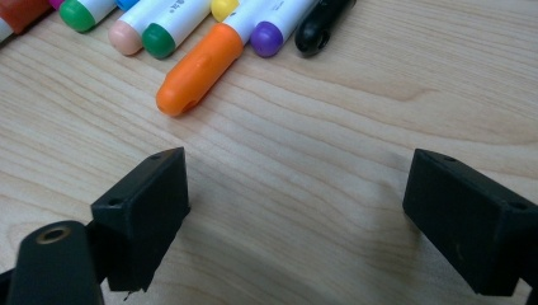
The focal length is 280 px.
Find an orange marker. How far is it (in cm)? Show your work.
Location: (193, 76)
Opposite edges: (201, 40), (228, 66)
Apparent span = sqrt((228 - 201)^2 + (66 - 40)^2) = 37 px
Real span ≈ 1.6 cm
Depth = focal length * real span / apparent span = 280 * 1.6 / 37 = 12.1 cm
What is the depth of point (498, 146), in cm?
11.4
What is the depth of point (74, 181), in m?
0.11
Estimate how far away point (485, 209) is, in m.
0.06
